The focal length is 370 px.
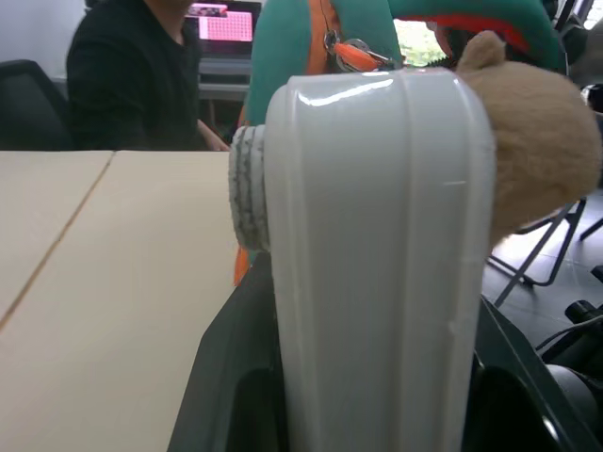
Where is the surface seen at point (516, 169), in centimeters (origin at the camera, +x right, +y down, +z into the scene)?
(3.7, -1.0, 6.3)

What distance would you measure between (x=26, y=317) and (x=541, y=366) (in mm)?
369

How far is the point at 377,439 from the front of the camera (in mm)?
62

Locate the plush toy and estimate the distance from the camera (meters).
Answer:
(537, 141), 0.063 meters

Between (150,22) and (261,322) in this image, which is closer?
(261,322)

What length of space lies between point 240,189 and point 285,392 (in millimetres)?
35

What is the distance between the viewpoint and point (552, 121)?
0.065 m

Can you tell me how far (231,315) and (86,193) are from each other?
504mm

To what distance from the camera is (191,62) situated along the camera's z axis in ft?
2.921

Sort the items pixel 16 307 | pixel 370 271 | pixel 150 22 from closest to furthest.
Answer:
pixel 370 271
pixel 16 307
pixel 150 22

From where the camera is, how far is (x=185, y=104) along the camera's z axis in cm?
89.2

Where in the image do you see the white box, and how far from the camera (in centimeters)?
(377, 265), 5.8 centimeters

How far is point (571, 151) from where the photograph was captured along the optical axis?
6.6 centimetres

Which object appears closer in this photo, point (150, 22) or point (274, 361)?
point (274, 361)

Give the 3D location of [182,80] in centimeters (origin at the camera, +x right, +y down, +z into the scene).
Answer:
(-28.2, -35.1, 87.6)

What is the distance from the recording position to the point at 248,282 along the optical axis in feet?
0.247

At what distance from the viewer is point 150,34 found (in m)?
0.821

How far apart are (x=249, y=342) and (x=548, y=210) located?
2.32 inches

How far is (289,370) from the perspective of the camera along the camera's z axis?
6.0 centimetres
